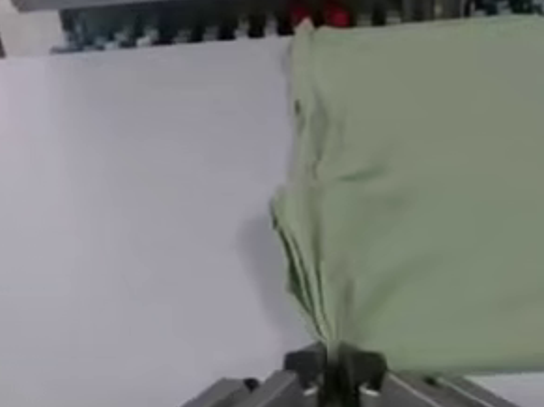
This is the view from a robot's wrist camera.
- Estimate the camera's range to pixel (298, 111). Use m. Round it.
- 0.42 m
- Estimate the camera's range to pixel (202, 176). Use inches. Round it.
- 14 in
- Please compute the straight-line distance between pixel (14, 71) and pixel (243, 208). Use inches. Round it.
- 13 in
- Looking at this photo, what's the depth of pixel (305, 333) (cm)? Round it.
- 26 cm
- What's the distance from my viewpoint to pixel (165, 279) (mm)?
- 287 mm
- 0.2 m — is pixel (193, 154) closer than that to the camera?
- nope
